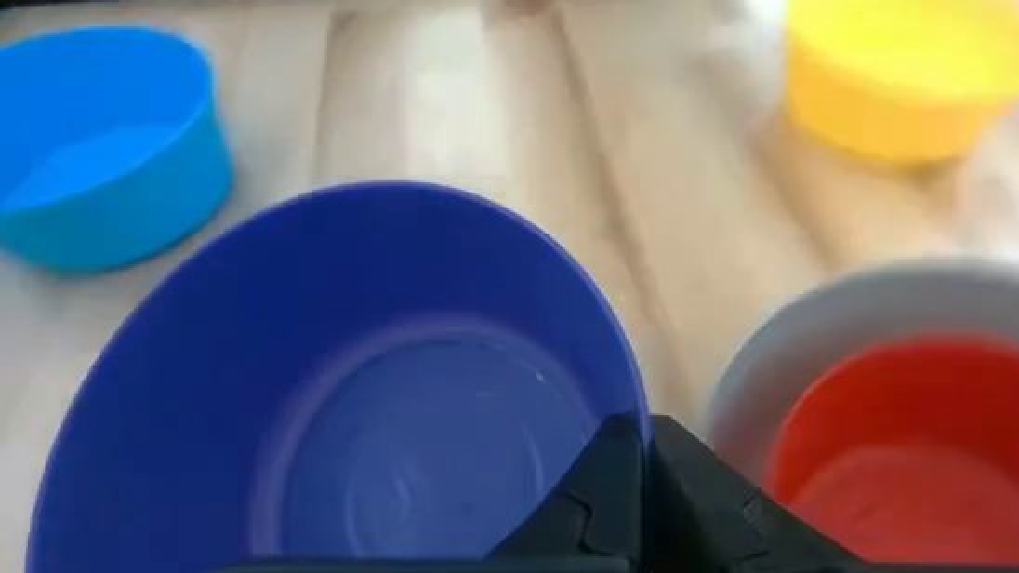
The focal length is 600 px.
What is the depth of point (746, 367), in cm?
16.8
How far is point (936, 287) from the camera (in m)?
0.177
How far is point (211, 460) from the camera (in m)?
0.139
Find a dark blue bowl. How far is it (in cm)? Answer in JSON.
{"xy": [354, 387], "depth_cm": 15.4}
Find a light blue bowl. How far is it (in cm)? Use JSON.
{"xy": [114, 151], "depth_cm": 29.1}
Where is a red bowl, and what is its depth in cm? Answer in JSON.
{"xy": [964, 454], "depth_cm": 19.8}
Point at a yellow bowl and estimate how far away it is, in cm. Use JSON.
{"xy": [912, 64], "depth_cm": 31.5}
